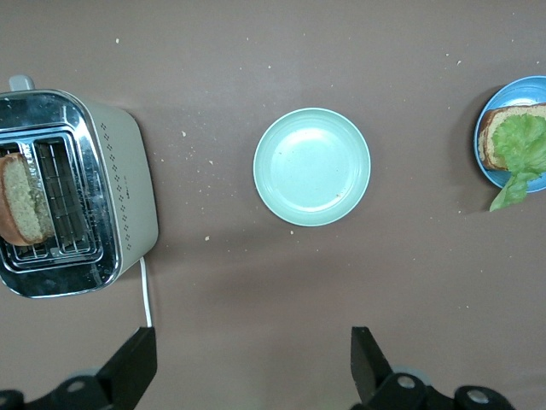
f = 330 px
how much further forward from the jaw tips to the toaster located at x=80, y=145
22.6 centimetres
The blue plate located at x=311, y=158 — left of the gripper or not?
no
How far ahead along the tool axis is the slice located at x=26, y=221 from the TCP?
20.4 centimetres
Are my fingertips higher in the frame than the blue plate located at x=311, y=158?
no
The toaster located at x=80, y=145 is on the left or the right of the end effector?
left
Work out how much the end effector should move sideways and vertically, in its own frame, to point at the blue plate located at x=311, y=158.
right: 7.2 centimetres, up: 11.3 centimetres
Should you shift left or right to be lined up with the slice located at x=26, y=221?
left
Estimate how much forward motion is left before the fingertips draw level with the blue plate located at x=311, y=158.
41.7 centimetres
